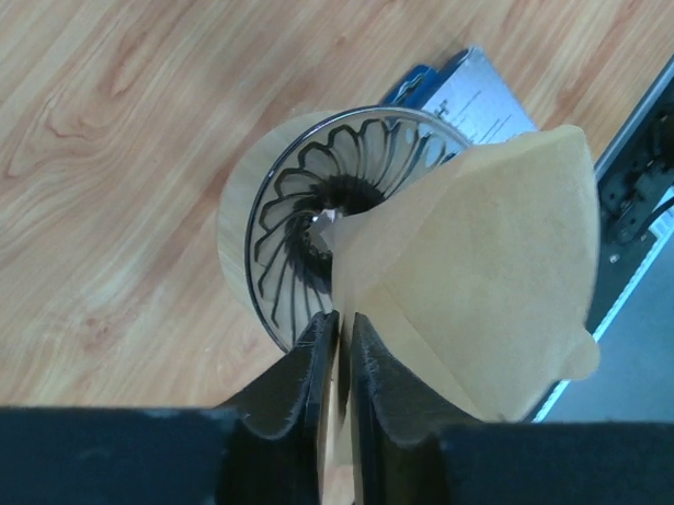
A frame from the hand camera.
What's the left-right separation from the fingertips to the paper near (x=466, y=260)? To line the gripper up with the paper near (x=466, y=260), it needs to move 4.0 cm to the right.
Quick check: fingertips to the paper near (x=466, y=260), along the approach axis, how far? Ignoring sideways offset, the paper near (x=466, y=260) is ahead of the fingertips along the approach axis by 1.5 cm.
